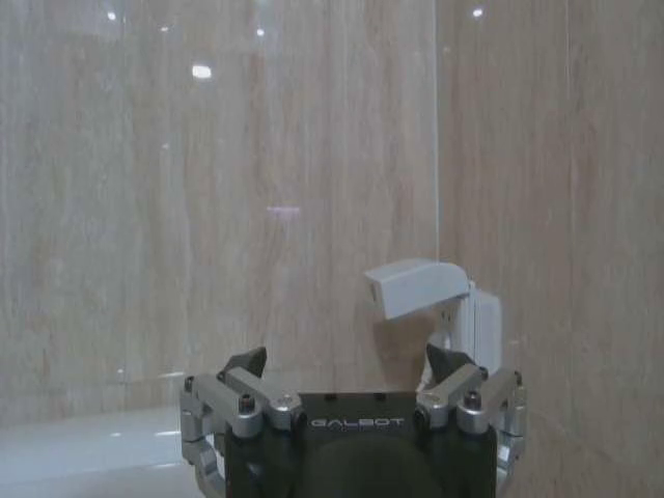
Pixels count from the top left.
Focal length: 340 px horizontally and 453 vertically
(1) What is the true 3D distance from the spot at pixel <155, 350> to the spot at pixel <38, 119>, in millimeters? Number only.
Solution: 262
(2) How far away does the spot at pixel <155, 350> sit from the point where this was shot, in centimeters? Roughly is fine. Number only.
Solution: 41
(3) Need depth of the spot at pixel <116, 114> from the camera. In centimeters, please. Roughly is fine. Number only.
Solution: 43
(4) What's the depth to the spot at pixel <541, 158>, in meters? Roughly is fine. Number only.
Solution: 0.39
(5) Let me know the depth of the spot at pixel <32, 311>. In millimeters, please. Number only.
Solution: 396
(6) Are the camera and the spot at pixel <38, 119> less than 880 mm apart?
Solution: Yes
